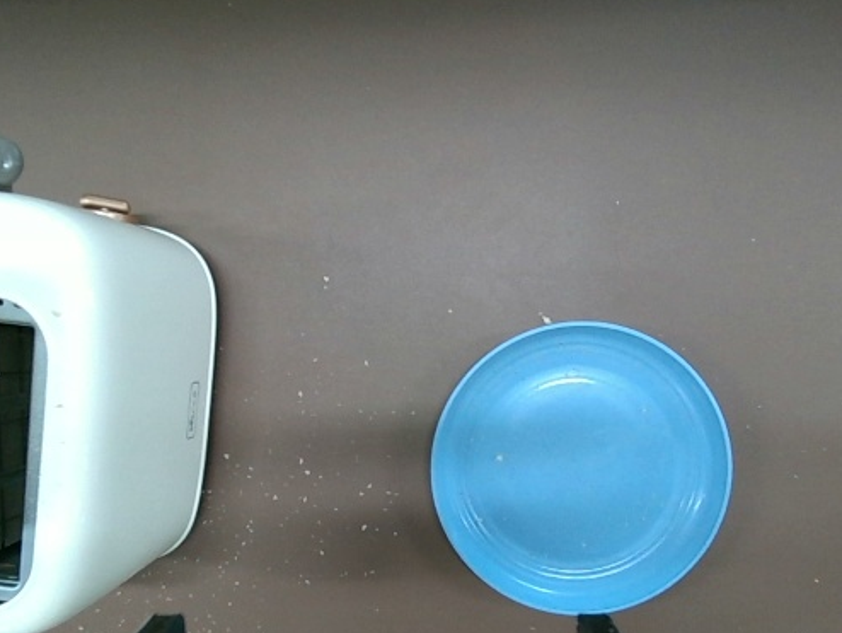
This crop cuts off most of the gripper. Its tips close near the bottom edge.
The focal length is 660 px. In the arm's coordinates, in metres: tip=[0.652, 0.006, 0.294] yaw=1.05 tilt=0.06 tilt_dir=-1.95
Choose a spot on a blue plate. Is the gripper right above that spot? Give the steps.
Blue plate: pixel (582, 468)
Where the gripper would land: (434, 430)
Gap right in the image ~ 0.101 m
Gap up in the image ~ -0.029 m
Image right, in the arm's axes = (cos(yaw), sin(yaw)) = (cos(1.05), sin(1.05)) = (0.498, 0.867)
Image up, in the arm's axes = (-sin(yaw), cos(yaw)) = (-0.867, 0.498)
Move = gap right * image right + gap up * image up = 0.101 * (0.498, 0.867) + (-0.029) * (-0.867, 0.498) = (0.075, 0.073) m
Target = tip + move = (0.652, 0.006) + (0.075, 0.073) = (0.727, 0.079) m
Distance to move = sqrt(0.075**2 + 0.073**2) = 0.105 m
Lined up (within 0.02 m)? 0.105 >= 0.02, so no
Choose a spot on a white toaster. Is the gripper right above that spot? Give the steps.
White toaster: pixel (113, 405)
Where the gripper would land: (434, 430)
Gap right in the image ~ -0.154 m
Gap up in the image ~ 0.035 m
Image right, in the arm's axes = (cos(yaw), sin(yaw)) = (cos(1.05), sin(1.05)) = (0.498, 0.867)
Image up, in the arm's axes = (-sin(yaw), cos(yaw)) = (-0.867, 0.498)
Move = gap right * image right + gap up * image up = -0.154 * (0.498, 0.867) + 0.035 * (-0.867, 0.498) = (-0.107, -0.116) m
Target = tip + move = (0.652, 0.006) + (-0.107, -0.116) = (0.545, -0.110) m
Distance to move = sqrt((-0.107)**2 + (-0.116)**2) = 0.158 m
Lined up (within 0.02 m)? 0.158 >= 0.02, so no
